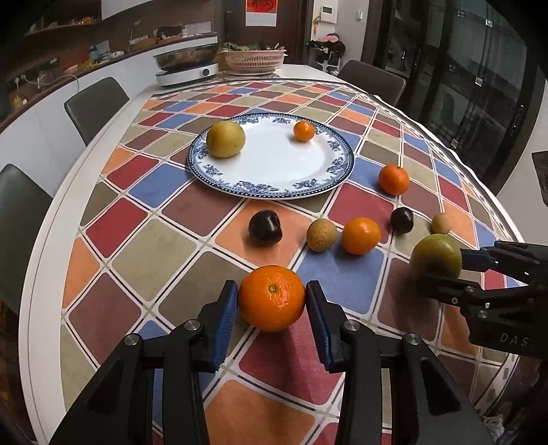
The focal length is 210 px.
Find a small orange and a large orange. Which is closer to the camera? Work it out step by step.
Small orange: pixel (303, 131), depth ≈ 26.8 cm
Large orange: pixel (272, 297), depth ≈ 10.7 cm
Compare the depths: 10.7 < 26.8
Closer: large orange
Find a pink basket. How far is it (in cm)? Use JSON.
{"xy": [255, 61], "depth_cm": 55.1}
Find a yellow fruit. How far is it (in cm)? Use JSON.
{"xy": [225, 138], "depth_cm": 22.3}
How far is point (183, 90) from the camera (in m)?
0.518
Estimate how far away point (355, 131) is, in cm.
33.4
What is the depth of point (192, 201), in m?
0.208
